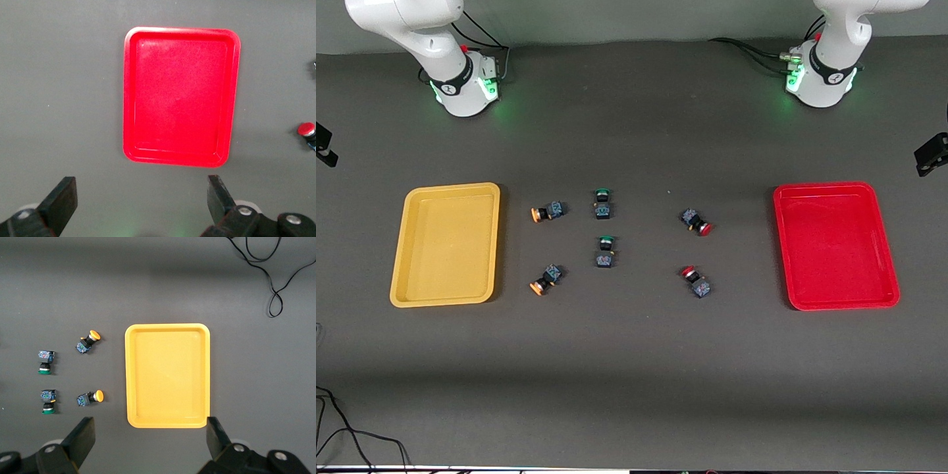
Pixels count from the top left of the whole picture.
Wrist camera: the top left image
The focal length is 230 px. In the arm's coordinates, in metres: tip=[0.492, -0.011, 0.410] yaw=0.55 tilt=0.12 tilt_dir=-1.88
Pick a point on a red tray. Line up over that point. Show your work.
Red tray: at (181, 97)
Going straight down, the gripper lands at: (168, 102)
Offset right in the image ≈ 0.034 m
Offset up in the image ≈ 0.015 m
Image right, in the arm's axes = (cos(yaw), sin(yaw)) = (cos(0.55), sin(0.55)) = (0.853, 0.523)
Image up, in the arm's axes = (-sin(yaw), cos(yaw)) = (-0.523, 0.853)
Move = offset right × image right + offset up × image up = 0.034 × (0.853, 0.523) + 0.015 × (-0.523, 0.853) = (0.021, 0.031) m
Goal = tip + move = (0.492, -0.011) + (0.021, 0.031) = (0.513, 0.020) m
Distance to move = √(0.021² + 0.031²) = 0.037 m
Already lined up (within 0.02 m)? 0.037 ≥ 0.02, so no
